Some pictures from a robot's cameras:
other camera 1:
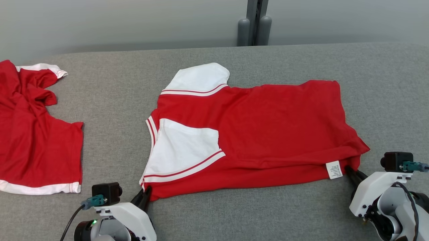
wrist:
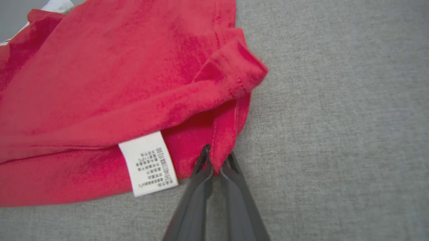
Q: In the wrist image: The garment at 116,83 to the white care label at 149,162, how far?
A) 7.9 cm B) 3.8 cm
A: A
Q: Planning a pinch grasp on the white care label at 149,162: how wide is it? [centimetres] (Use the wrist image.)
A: 2.4 cm
